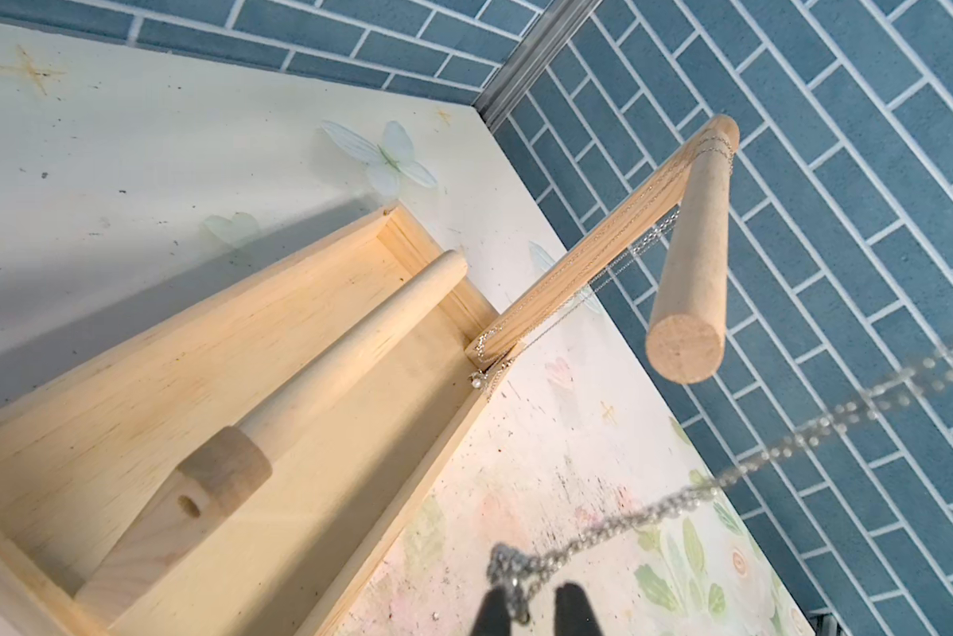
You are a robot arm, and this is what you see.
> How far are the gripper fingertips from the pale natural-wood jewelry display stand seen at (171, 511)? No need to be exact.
Roughly 0.10 metres.
